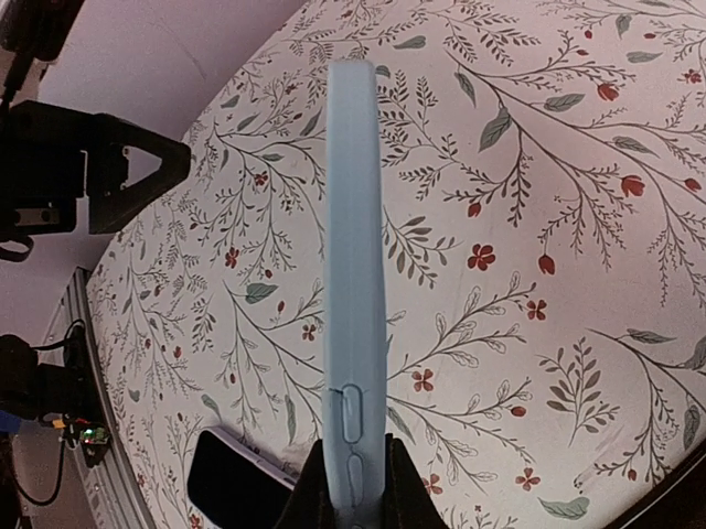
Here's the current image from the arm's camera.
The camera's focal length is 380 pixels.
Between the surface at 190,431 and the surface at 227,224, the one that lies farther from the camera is the surface at 227,224.
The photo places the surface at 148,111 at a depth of 0.444 m.
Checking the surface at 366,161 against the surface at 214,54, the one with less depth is the surface at 366,161.
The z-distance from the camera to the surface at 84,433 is 0.322 m.
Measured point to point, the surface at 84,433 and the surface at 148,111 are 0.425 m apart.
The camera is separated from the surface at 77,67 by 0.340 m.
